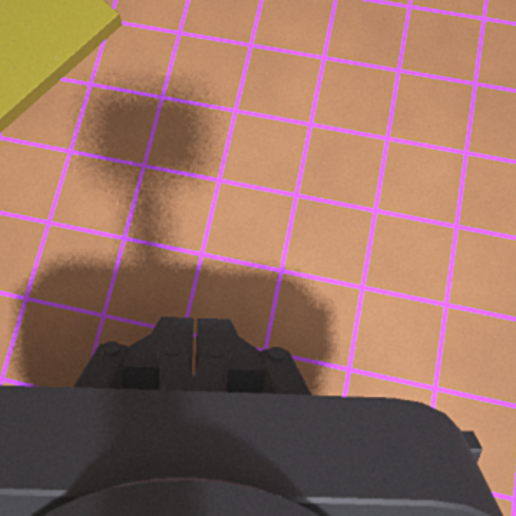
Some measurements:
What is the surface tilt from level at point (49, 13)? 0 deg.
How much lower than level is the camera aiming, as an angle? 76 deg.
